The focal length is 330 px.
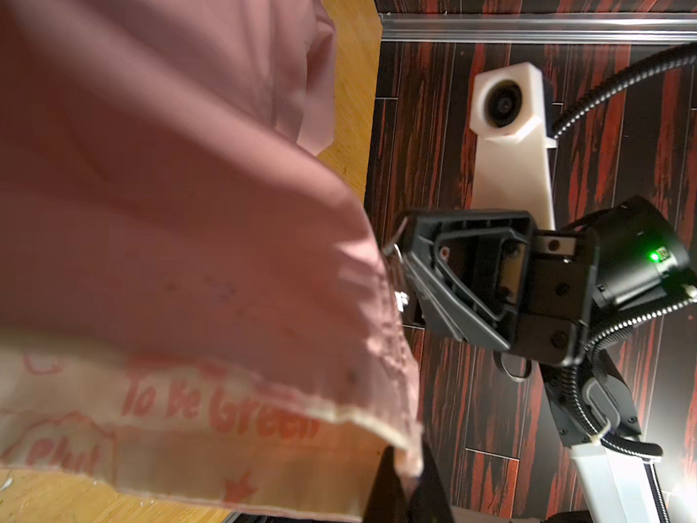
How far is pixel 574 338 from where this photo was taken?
0.138m

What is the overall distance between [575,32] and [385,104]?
38.6 cm

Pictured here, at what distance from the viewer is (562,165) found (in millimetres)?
593

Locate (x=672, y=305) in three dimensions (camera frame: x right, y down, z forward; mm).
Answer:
(197, 24, 168)

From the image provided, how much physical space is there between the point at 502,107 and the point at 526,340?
0.117 m

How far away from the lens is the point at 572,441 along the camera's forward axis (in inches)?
8.50

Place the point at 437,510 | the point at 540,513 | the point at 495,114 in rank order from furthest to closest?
the point at 540,513 → the point at 495,114 → the point at 437,510

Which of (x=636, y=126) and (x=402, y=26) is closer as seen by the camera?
(x=636, y=126)

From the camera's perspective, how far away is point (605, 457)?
8.13 inches

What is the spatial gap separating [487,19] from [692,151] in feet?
1.478

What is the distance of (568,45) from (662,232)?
0.625 meters

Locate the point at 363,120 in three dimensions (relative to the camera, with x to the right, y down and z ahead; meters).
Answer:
(0.034, -0.243, 0.625)

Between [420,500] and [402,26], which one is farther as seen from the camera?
[402,26]

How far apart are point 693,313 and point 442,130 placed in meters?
0.582

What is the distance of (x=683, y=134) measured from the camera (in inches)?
20.58

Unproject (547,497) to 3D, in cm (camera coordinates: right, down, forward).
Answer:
(40.2, 44.7, 58.5)

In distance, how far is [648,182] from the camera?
53.9cm

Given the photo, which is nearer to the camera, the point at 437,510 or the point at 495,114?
the point at 437,510

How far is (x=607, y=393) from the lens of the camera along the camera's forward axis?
0.656ft

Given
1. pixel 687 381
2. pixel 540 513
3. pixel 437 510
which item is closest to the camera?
pixel 437 510

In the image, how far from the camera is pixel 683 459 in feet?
1.673

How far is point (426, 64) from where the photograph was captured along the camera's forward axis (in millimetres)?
693

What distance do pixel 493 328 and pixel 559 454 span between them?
64.6 centimetres
